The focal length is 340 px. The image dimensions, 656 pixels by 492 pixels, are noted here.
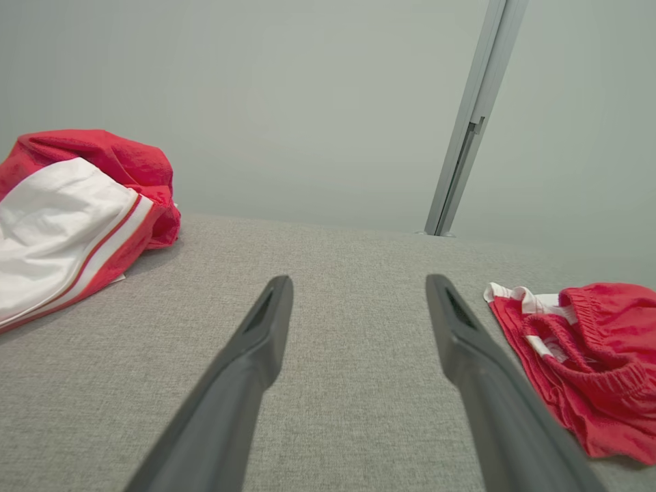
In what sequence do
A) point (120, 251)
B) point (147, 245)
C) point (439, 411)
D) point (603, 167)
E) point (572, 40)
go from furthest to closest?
point (603, 167) > point (572, 40) > point (147, 245) > point (120, 251) > point (439, 411)

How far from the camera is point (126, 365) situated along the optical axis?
0.729 feet

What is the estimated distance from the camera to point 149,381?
8.39 inches

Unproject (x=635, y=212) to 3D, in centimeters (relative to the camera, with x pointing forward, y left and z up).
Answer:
(74.0, -75.7, 8.6)

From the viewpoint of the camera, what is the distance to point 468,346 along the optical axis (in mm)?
73

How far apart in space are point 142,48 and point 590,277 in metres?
0.773

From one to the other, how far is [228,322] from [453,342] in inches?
8.49

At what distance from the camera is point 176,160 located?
0.696 meters

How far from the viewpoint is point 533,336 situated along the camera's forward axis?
0.242 meters

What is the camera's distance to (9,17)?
1.900 ft

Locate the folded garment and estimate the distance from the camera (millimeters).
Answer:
[634,370], 178 millimeters

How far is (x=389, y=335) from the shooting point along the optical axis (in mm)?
258

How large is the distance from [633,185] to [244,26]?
0.891 meters

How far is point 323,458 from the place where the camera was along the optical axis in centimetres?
17.7

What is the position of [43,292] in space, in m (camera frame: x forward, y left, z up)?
(0.247, 0.196, -0.032)

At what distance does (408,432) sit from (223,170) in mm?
631

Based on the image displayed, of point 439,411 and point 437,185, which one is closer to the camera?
point 439,411

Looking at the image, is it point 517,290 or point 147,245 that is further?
point 147,245
